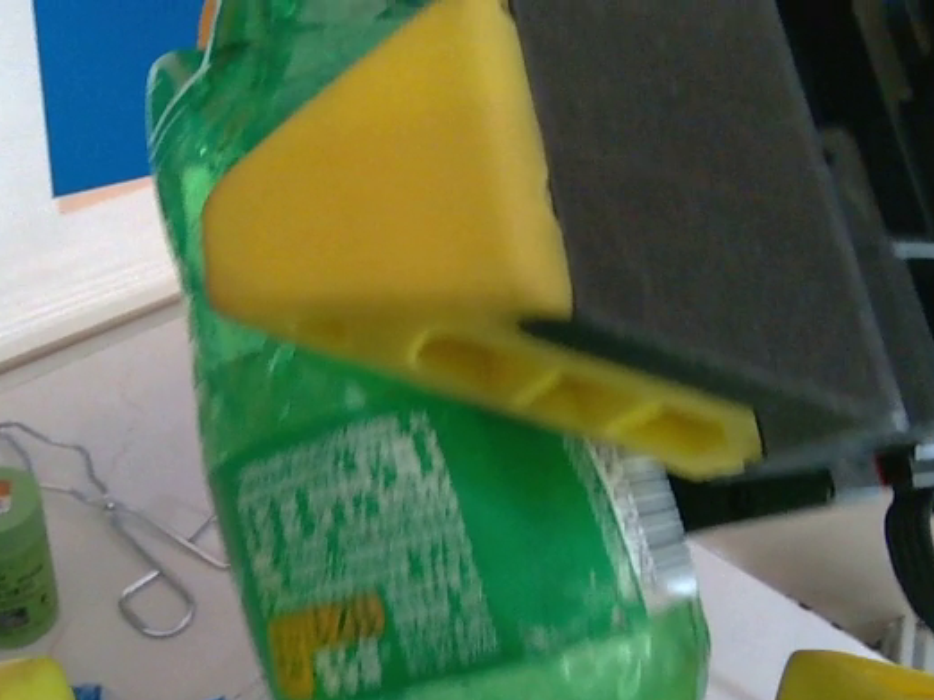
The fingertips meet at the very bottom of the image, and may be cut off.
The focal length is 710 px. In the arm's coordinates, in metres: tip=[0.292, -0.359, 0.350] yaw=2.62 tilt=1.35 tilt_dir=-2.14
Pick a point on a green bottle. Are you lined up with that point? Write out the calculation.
Green bottle: at (467, 582)
Where the gripper would land if lowered vertically: (422, 690)
Offset right in the image ≈ -0.001 m
Offset up in the image ≈ -0.002 m
Image right, in the arm's axes = (cos(yaw), sin(yaw)) = (cos(2.62), sin(2.62)) = (-0.867, 0.498)
Image up, in the arm's axes = (-sin(yaw), cos(yaw)) = (-0.498, -0.867)
Move = offset right · image right + offset up · image up = -0.001 · (-0.867, 0.498) + (-0.002) · (-0.498, -0.867) = (0.002, 0.001) m
New position = tip + move = (0.292, -0.359) + (0.002, 0.001) = (0.294, -0.358) m
Distance to move = √(0.002² + 0.001²) = 0.002 m
Lined up (within 0.02 m)? 0.002 < 0.02, so yes
